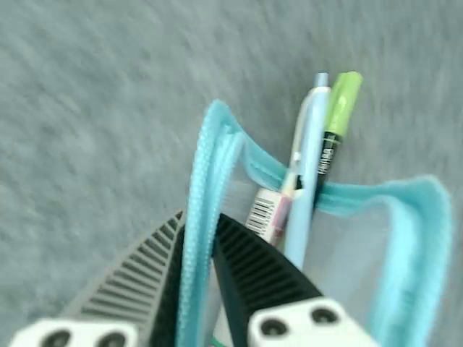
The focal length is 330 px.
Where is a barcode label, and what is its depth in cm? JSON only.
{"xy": [259, 218], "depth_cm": 16.1}
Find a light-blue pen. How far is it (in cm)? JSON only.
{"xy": [299, 220], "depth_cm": 15.8}
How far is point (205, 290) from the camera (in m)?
0.114
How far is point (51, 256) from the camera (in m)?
0.159
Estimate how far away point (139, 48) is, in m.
0.155
